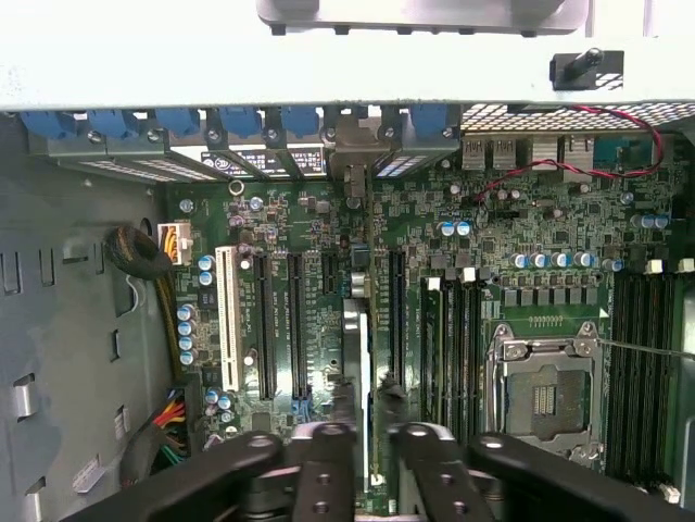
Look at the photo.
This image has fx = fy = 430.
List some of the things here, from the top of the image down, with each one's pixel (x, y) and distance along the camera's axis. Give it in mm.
1. blue plastic clip: [180, 121]; 137 mm
2. blue plastic clip: [302, 121]; 138 mm
3. blue plastic clip: [428, 121]; 140 mm
4. blue plastic clip: [244, 122]; 137 mm
5. blue plastic clip: [119, 124]; 135 mm
6. blue plastic clip: [51, 125]; 134 mm
7. black cable bundle: [129, 249]; 196 mm
8. silver capacitor: [582, 259]; 260 mm
9. silver capacitor: [519, 260]; 259 mm
10. black ram slot: [329, 261]; 258 mm
11. black ram slot: [294, 264]; 257 mm
12. white pci slot: [226, 268]; 249 mm
13. black ram slot: [643, 306]; 269 mm
14. green motherboard: [465, 307]; 264 mm
15. black ram slot: [470, 317]; 266 mm
16. black ram slot: [449, 318]; 266 mm
17. black ram slot: [397, 324]; 265 mm
18. black ram slot: [428, 334]; 267 mm
19. black ram slot: [266, 353]; 264 mm
20. black ram slot: [458, 394]; 271 mm

